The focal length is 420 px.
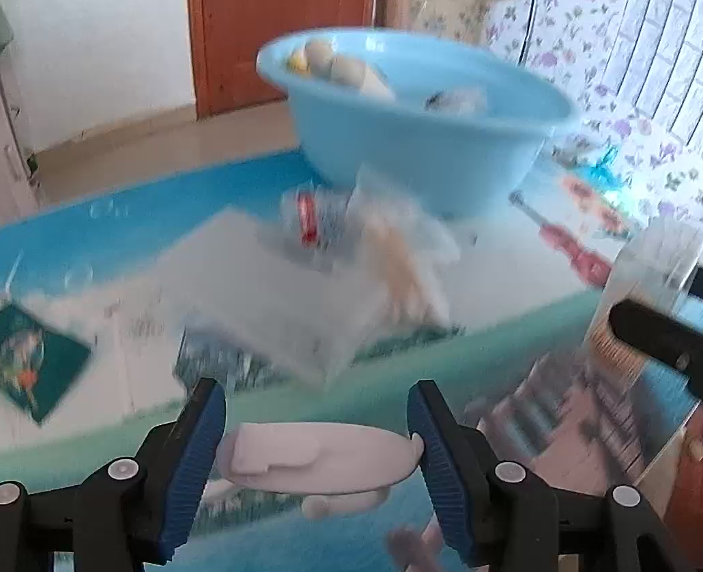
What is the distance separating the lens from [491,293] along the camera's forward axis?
24.5 centimetres

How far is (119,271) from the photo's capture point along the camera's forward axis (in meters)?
0.23

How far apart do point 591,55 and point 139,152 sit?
1626 mm

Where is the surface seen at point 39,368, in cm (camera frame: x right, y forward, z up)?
(-15.5, 16.5, -4.2)

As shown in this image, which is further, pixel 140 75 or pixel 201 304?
pixel 140 75

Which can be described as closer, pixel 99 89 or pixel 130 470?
pixel 130 470

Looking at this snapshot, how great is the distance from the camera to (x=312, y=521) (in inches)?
5.67

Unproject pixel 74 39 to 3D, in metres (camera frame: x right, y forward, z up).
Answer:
(-0.920, 1.010, 0.841)

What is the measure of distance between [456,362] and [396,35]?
33.0 centimetres

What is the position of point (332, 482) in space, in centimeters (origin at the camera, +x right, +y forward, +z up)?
(-0.4, 9.6, -4.9)

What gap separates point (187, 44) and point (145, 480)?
1.65 meters

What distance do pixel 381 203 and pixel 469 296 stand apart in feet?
0.25

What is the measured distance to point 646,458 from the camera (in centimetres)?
16.7

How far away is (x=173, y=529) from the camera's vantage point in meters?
0.07

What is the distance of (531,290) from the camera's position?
251mm

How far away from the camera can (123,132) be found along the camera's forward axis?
4.438 ft

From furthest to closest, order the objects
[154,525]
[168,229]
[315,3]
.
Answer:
1. [315,3]
2. [168,229]
3. [154,525]

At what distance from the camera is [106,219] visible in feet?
0.87

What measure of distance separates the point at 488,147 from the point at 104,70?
1494mm

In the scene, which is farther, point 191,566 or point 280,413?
point 280,413

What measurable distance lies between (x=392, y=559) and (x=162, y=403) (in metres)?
0.12

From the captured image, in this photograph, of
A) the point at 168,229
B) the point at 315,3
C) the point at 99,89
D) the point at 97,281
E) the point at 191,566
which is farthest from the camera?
the point at 315,3

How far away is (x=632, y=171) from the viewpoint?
1.14 m
